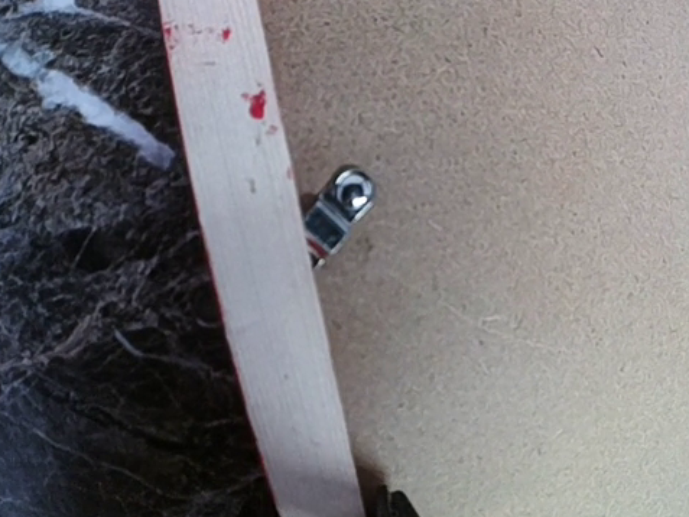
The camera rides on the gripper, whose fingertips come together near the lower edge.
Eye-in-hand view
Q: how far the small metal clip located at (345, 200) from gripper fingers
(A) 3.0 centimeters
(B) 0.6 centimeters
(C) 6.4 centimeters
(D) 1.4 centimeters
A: C
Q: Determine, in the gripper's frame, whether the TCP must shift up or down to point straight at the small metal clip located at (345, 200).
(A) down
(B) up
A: B
